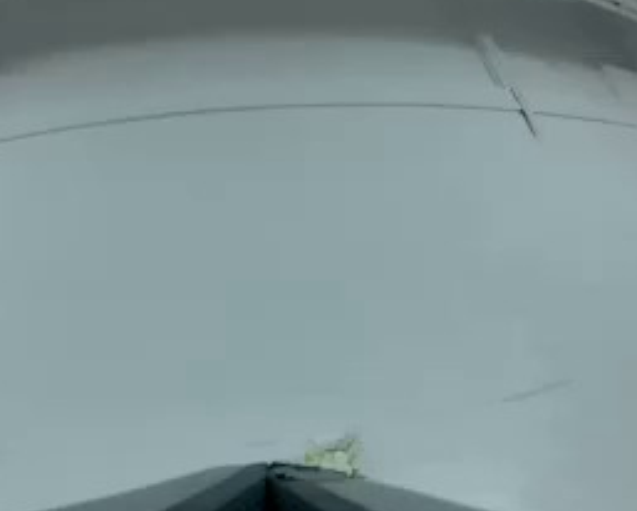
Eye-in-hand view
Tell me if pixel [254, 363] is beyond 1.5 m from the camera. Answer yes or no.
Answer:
No.
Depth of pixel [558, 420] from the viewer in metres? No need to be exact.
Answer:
That's 1.0 m.
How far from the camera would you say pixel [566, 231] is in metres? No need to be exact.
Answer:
Somewhere near 1.3 m.
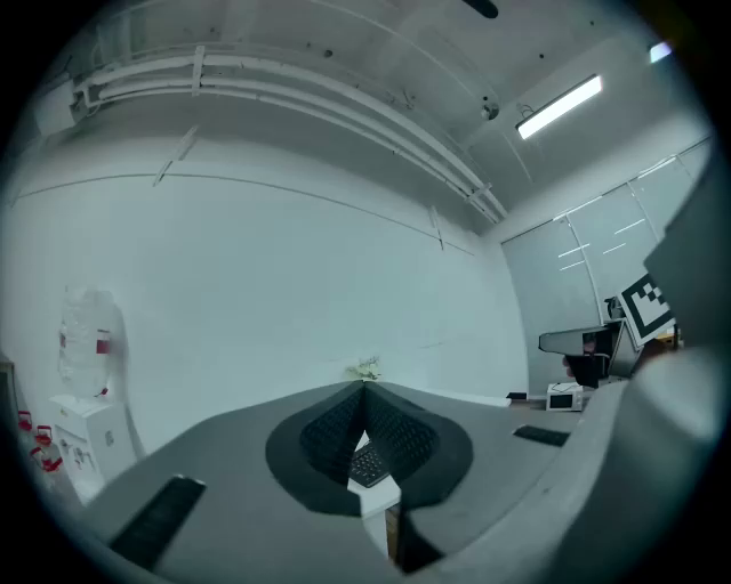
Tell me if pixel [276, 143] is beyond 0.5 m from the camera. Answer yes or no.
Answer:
Yes.
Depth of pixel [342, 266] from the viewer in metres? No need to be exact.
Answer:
That's 1.1 m.
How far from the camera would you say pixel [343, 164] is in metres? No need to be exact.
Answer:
Somewhere near 1.4 m.
